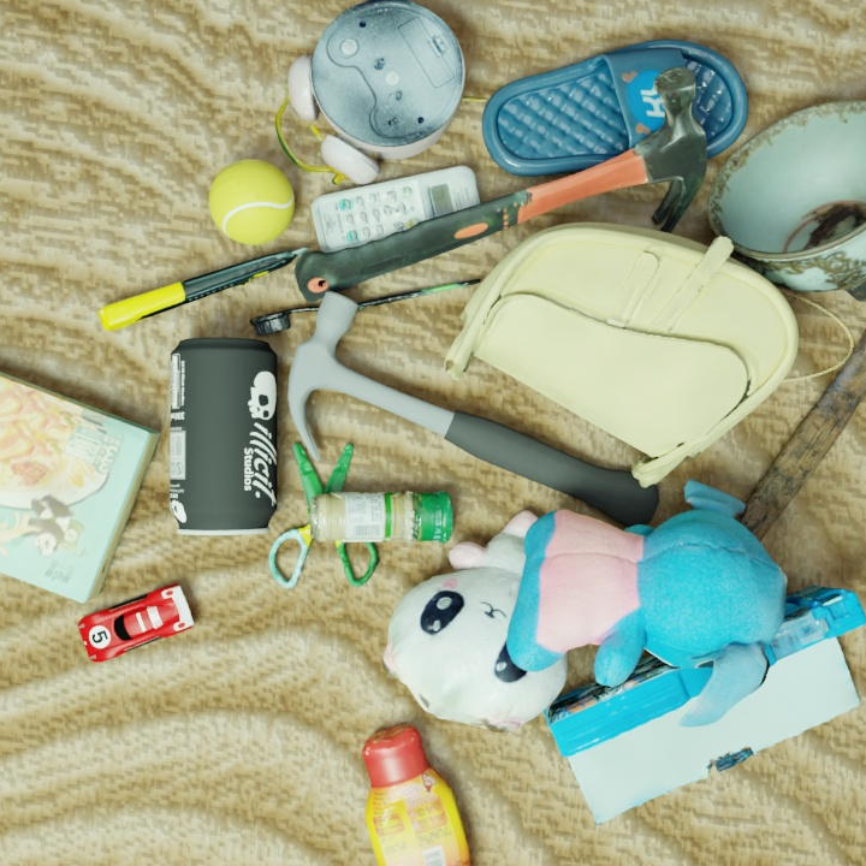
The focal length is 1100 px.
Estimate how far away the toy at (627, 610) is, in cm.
79.1
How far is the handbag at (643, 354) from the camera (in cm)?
82.9
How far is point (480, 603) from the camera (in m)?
0.798
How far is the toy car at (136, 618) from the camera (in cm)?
86.7
